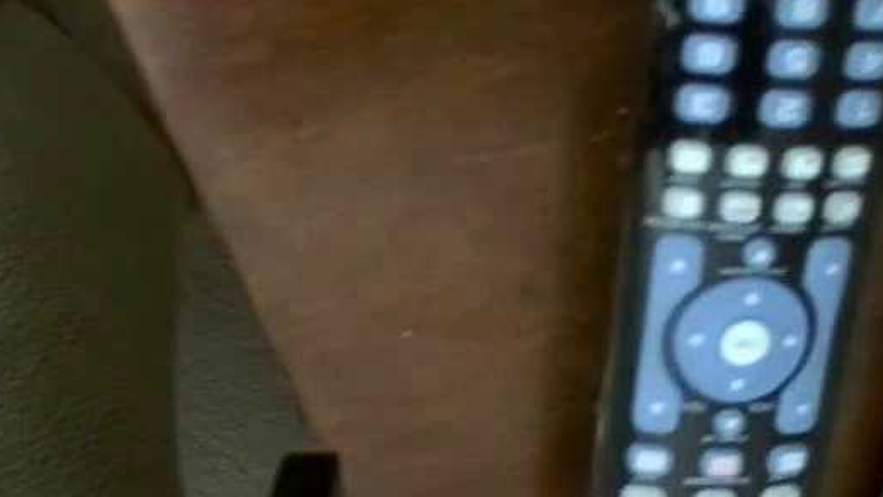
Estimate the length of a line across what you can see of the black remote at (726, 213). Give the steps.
Actual size ≈ 4.7 cm
Edge pixels: (635, 203), (875, 232)
Size in the image = sqrt((875 - 635)^2 + (232 - 203)^2) = 242 px
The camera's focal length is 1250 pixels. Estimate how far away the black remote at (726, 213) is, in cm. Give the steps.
Depth = focal length * actual size / size in the image = 1250 * 4.7 / 242 = 24.3 cm
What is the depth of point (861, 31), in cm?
21.7
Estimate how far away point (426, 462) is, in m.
0.275
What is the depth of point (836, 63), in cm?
22.0
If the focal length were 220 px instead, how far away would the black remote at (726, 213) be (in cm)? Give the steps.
Depth = focal length * actual size / size in the image = 220 * 4.7 / 242 = 4.3 cm
